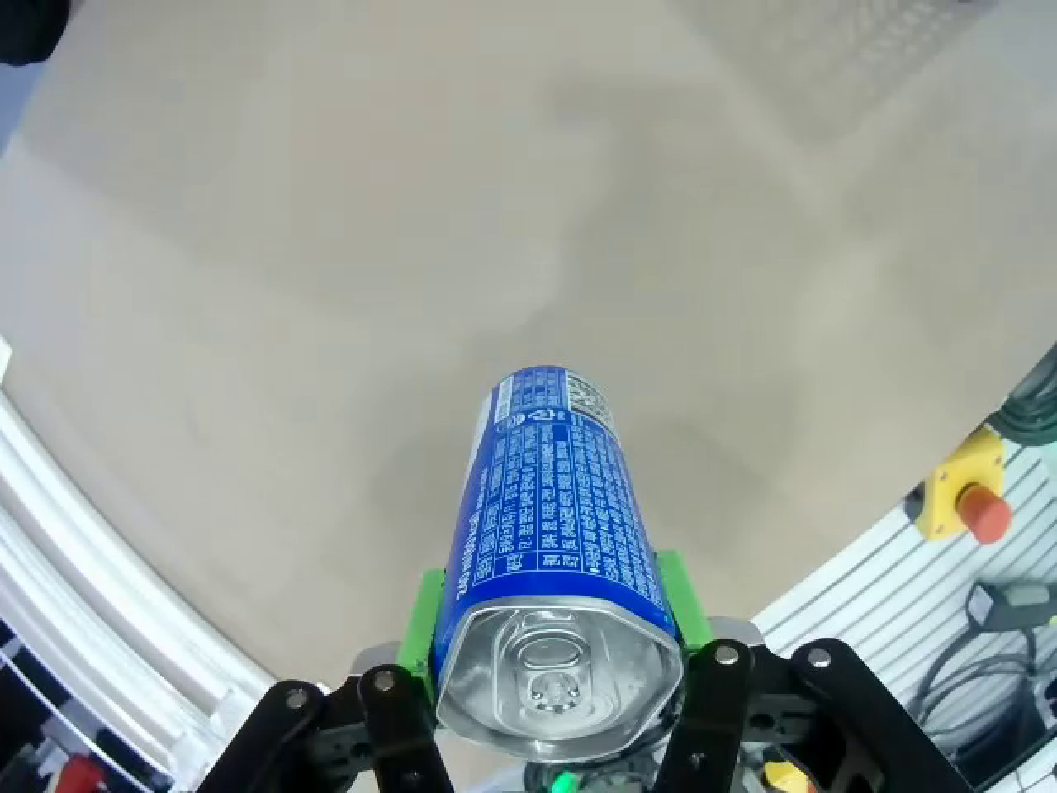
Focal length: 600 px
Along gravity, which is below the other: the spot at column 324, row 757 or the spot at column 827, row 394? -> spot at column 827, row 394
